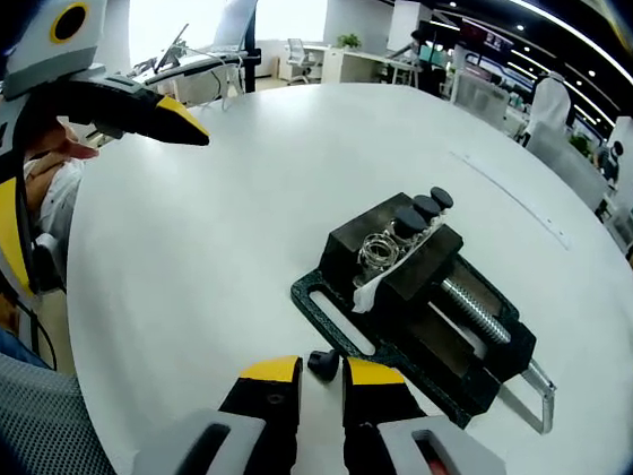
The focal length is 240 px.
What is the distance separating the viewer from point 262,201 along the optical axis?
0.723 feet

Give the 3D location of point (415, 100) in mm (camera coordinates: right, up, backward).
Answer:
(328, 459, -652)

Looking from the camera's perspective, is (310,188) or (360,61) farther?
(360,61)

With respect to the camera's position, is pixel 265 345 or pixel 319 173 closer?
pixel 265 345

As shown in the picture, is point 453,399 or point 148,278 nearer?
point 453,399

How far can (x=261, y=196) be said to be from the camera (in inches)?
8.90

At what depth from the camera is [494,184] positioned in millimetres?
315

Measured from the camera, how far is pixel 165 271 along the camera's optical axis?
157 millimetres

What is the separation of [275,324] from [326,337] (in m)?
0.033

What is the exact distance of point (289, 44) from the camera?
3.439m

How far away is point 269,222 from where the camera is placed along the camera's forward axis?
20.3 centimetres

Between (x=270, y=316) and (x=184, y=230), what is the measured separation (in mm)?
112

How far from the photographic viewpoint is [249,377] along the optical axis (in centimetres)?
8.1

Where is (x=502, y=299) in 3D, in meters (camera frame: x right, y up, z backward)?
(0.162, -0.053, -0.157)

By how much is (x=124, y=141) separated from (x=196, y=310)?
1.367ft

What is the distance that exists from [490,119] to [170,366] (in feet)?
8.110

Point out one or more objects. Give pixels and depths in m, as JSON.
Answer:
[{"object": "single black rubber stopper", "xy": [324, 364], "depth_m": 0.116}]

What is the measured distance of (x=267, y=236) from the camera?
191mm
